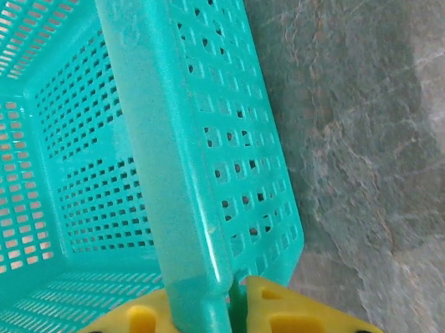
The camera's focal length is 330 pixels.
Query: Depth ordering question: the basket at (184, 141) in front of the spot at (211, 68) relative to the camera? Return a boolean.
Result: true
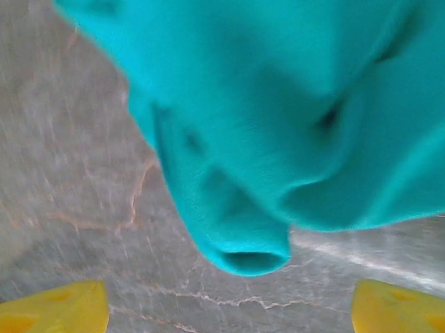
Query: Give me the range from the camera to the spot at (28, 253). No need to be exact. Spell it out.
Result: two hundred seventy-five millimetres
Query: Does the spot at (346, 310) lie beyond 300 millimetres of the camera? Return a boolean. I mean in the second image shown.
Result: false
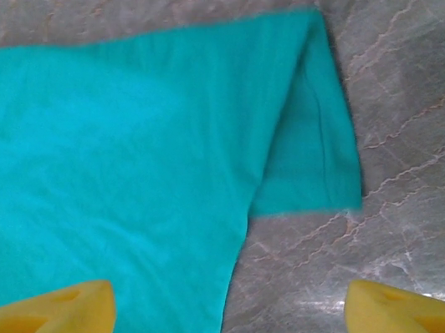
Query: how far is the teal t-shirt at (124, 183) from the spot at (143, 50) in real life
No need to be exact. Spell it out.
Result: ninety-two millimetres
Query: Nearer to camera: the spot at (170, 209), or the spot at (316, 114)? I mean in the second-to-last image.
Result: the spot at (316, 114)
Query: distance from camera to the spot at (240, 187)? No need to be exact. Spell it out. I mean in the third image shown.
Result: one hundred eighty-two millimetres
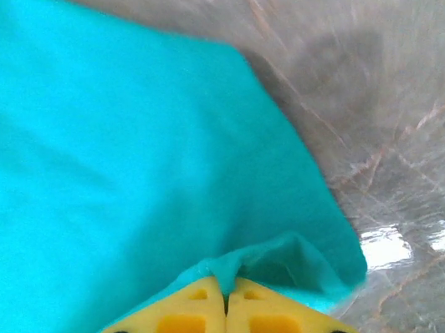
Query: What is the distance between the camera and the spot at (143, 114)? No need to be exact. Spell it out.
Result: one hundred thirty-nine millimetres
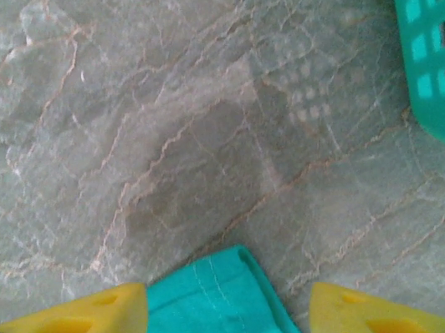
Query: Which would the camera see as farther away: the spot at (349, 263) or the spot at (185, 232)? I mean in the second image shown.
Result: the spot at (185, 232)
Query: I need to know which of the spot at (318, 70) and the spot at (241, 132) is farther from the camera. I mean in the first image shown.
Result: the spot at (318, 70)
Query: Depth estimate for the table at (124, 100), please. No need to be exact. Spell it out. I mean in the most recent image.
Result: one hundred nine millimetres
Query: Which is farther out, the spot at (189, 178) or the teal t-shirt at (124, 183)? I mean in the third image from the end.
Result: the teal t-shirt at (124, 183)
